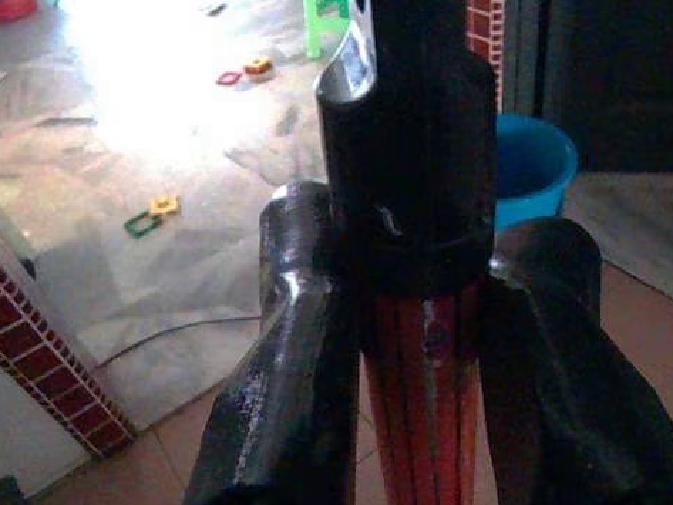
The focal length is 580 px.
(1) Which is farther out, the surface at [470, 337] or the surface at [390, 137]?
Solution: The surface at [470, 337]
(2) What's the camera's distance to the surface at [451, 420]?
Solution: About 10.4 centimetres
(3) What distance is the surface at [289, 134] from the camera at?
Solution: About 160.2 centimetres
